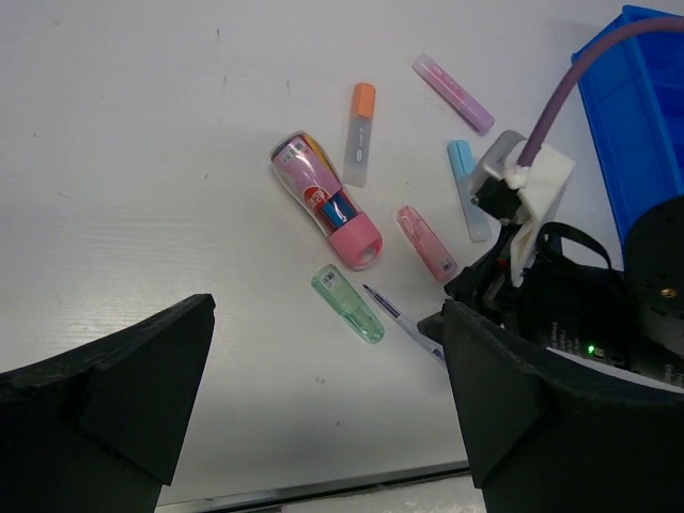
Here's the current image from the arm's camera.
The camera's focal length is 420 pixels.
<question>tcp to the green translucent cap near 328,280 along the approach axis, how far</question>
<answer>14.6 cm.</answer>
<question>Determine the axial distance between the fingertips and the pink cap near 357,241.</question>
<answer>16.8 cm.</answer>
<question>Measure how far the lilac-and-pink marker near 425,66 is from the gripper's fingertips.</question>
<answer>42.6 cm.</answer>
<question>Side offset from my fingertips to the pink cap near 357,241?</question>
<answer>Right by 1.8 cm.</answer>
